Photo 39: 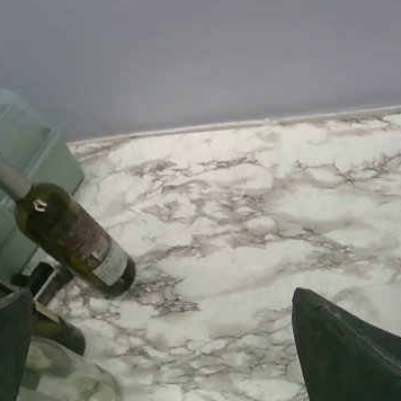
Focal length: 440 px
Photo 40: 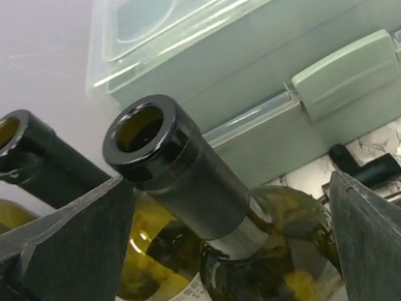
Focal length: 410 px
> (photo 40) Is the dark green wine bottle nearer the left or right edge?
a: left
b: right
b
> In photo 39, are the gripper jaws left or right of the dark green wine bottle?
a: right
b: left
a
